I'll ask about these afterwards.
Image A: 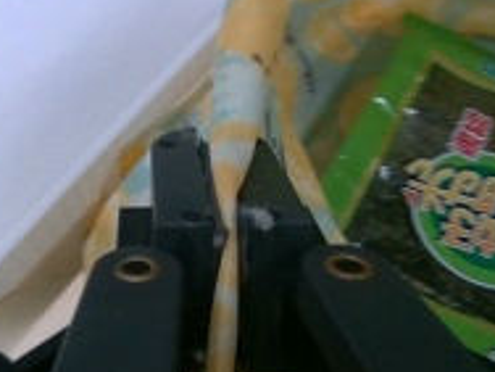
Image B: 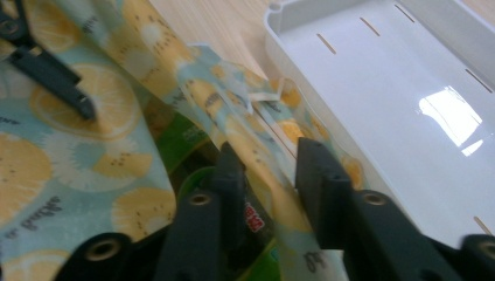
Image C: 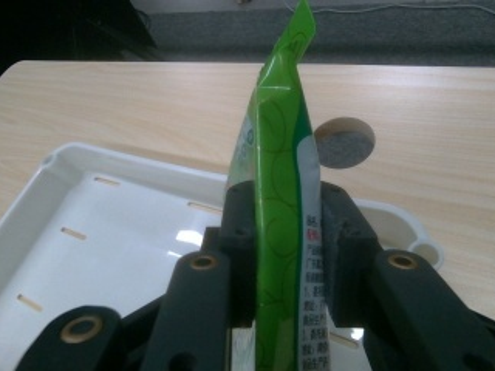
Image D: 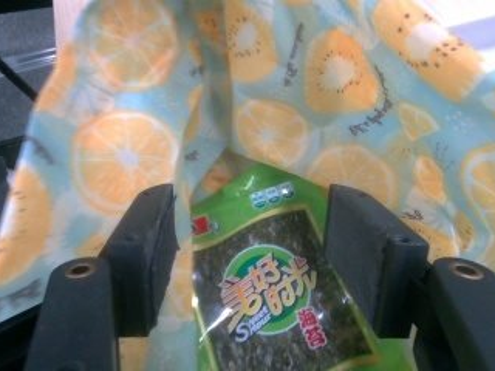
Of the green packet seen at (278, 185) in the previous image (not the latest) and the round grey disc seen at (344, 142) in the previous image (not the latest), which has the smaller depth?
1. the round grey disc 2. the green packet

2.

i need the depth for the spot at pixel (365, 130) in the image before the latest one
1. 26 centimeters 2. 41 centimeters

1.

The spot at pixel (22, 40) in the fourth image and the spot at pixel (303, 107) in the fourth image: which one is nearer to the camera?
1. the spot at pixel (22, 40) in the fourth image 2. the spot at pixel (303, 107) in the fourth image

2.

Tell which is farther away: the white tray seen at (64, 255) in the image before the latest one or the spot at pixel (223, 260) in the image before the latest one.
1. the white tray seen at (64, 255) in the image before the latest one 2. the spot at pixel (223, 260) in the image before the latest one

1.

